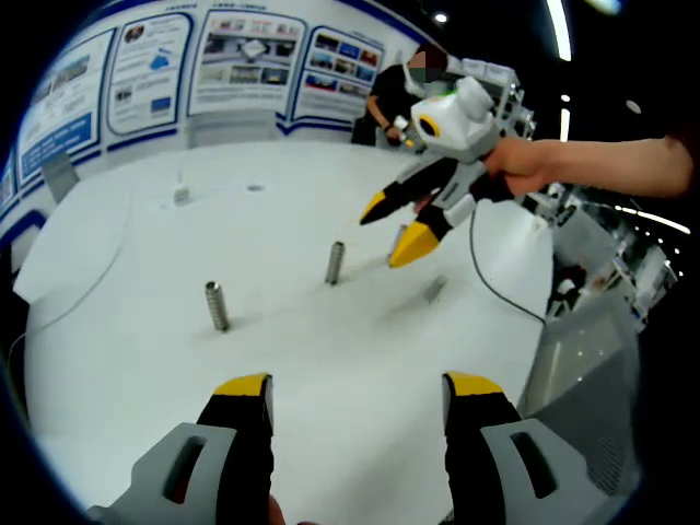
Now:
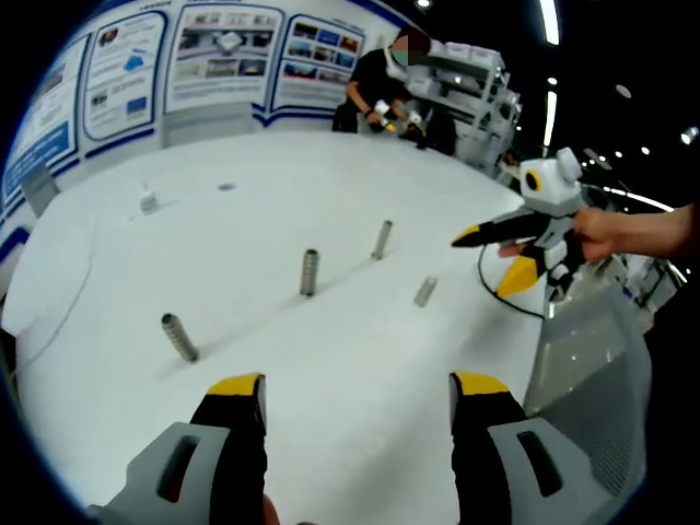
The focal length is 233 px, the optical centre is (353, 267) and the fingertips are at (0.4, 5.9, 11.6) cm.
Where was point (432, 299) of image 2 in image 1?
[441, 297]
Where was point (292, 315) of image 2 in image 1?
[317, 301]
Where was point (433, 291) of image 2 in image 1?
[442, 290]
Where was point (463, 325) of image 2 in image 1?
[469, 323]
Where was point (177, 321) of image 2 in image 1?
[220, 288]
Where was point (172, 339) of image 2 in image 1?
[210, 305]
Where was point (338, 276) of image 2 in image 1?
[360, 268]
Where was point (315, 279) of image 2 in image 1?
[340, 269]
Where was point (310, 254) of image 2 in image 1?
[337, 245]
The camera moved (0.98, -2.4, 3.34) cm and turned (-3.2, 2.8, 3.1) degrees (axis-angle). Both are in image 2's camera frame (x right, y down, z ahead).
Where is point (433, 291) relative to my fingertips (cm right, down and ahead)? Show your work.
Match in image 1: (442, 290)
Lens distortion: small
Corrected for the turn = (442, 290) rotated by (3.2, -2.8, -3.1) degrees = (430, 272)
Shift in y = 272 − 291 = -19 px
Pixels from centre = 272 − 267 = 5 px
Depth = (focal length × move down − pixels from centre × move ahead) ÷ shift = (233 × (-2.4) − 5 × 3.34) ÷ (-19) = (-559.2 − 16.7) ÷ (-19) = -575.9 ÷ (-19) = 30.3 cm
Right of the camera ≈ 10.9 cm
Down from the camera ≈ 3.2 cm
Offset = (right, down, depth) − fingertips = (10.9, 3.2, 30.3) − (0.4, 5.9, 11.6) = (10.5, -2.7, 18.7) cm
Is that point where the fingertips would close? no
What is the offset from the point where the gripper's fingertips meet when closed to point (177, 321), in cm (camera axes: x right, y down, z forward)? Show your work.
Match in image 1: (220, 288)
Lens distortion: too large to triangulate
Depth by eye ≈ 13.1 cm
Right of the camera ≈ -12.9 cm
Down from the camera ≈ 3.9 cm
Offset = (right, down, depth) − fingertips = (-12.9, 3.9, 13.1) − (0.4, 5.9, 11.6) = (-13.3, -2.0, 1.5) cm
Is that point where the fingertips would close? no
